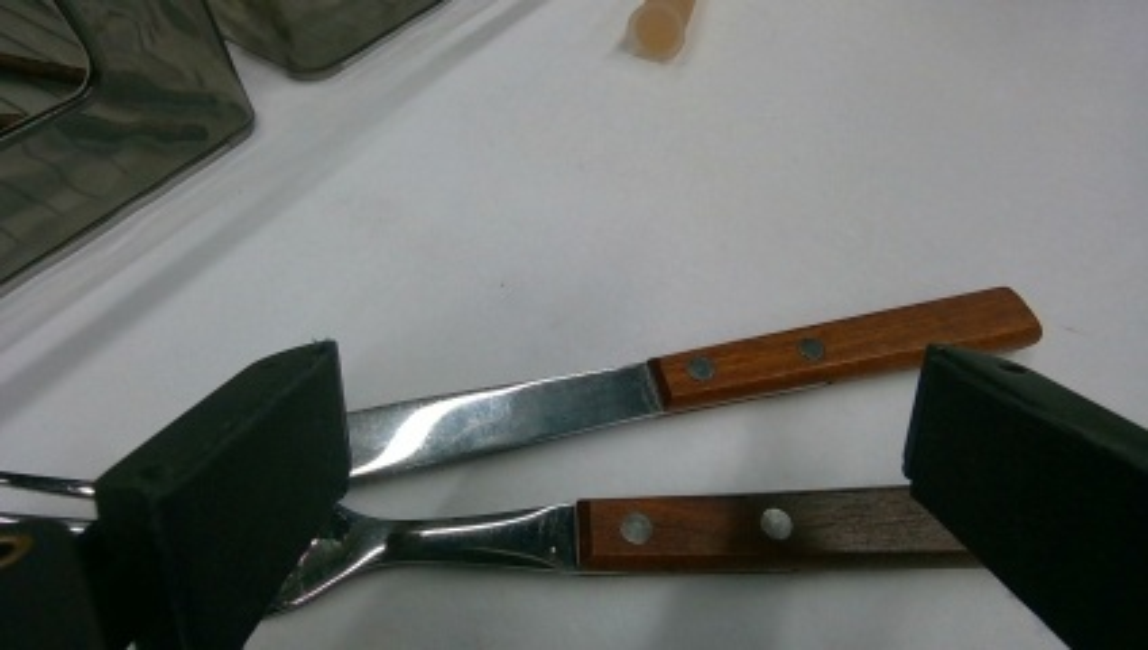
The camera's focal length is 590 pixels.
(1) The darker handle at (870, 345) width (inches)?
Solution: 0.6 in
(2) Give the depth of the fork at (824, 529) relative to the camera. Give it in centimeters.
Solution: 11.0 cm
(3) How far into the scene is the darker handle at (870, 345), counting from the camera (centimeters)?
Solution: 13.6 cm
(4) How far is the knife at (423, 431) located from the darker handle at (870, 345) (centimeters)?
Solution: 10.3 cm
